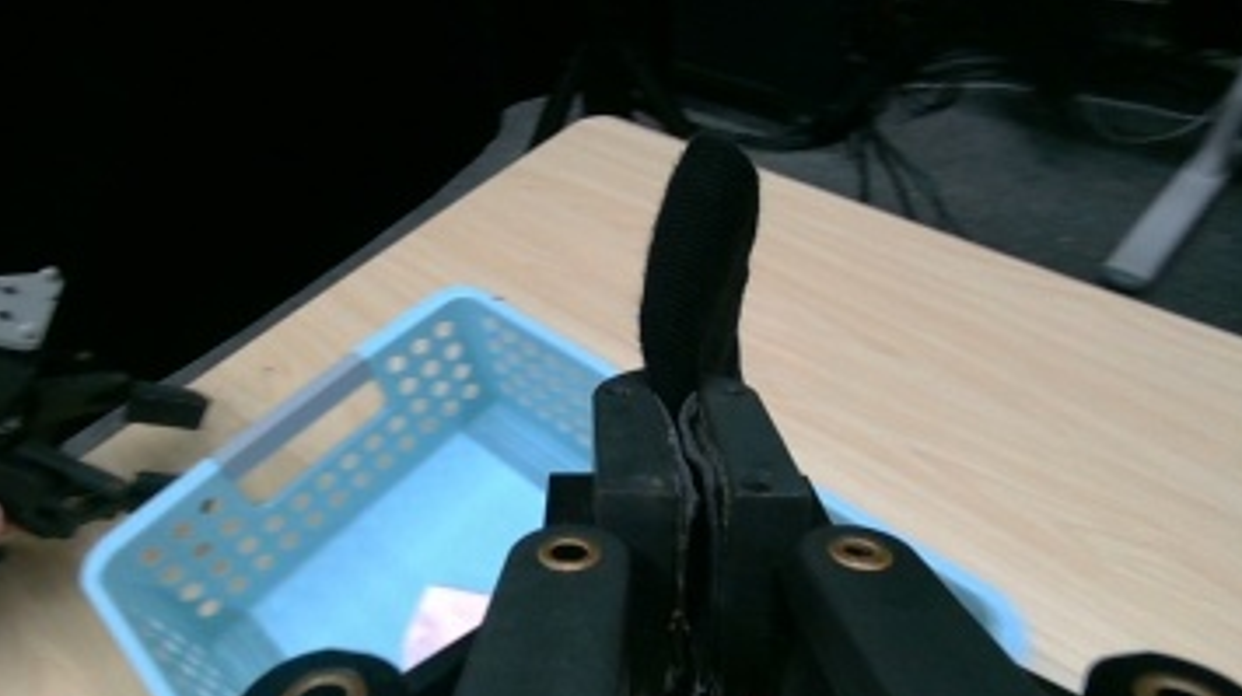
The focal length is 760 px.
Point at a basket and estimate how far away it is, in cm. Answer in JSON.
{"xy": [271, 568], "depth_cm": 36.5}
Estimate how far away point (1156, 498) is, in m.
0.35
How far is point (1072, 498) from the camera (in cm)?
35.8
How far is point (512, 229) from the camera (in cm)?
55.3
